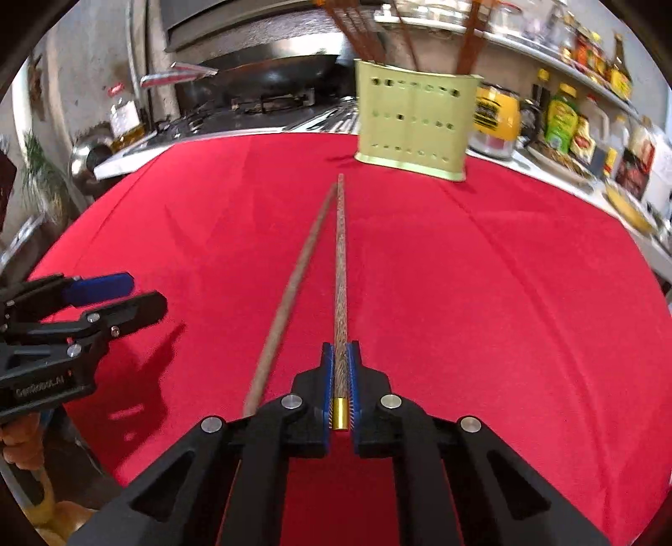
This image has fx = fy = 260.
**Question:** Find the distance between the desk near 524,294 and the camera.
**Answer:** 0.156 m

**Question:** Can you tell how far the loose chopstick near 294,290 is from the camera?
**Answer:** 0.162 m

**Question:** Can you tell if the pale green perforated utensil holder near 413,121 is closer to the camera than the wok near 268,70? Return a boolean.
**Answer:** true

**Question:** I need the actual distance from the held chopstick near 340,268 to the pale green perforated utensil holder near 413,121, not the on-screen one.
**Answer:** 0.205 m

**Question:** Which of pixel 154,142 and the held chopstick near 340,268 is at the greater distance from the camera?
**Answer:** pixel 154,142

